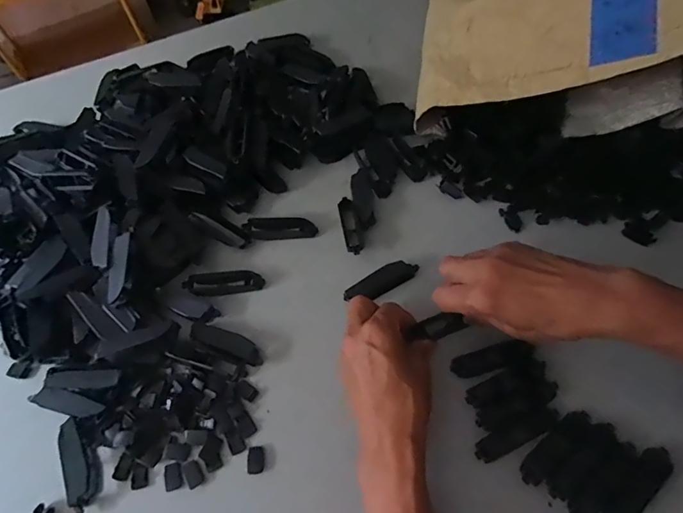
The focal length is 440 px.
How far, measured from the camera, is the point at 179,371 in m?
0.40

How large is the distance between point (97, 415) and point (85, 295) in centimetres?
10.7

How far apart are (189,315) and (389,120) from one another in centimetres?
31.3

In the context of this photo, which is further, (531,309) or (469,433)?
(469,433)

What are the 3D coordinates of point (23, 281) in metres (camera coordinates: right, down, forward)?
(-0.310, 0.025, 0.432)

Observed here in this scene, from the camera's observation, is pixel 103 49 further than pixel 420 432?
Yes

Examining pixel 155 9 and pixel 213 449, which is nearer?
pixel 213 449

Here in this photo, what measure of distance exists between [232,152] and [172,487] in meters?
0.32

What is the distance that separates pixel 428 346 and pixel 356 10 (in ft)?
1.80

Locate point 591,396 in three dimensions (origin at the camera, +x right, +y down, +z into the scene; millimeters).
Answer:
(207, 116, 368)

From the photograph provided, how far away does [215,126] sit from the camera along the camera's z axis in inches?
20.21

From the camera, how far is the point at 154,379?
397 mm

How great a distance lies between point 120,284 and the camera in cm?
39.8

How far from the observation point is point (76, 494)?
34.6cm

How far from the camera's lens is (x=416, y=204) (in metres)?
0.48

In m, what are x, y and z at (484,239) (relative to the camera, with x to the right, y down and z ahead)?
(0.145, -0.017, 0.451)

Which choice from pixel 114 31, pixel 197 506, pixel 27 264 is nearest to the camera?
pixel 197 506

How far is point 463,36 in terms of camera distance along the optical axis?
49.1cm

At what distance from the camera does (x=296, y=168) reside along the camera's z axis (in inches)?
20.49

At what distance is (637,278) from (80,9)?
71.46 inches

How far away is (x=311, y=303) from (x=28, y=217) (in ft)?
1.00

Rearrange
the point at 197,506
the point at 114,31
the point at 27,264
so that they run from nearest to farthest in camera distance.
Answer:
the point at 197,506
the point at 27,264
the point at 114,31

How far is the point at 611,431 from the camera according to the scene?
0.35 metres
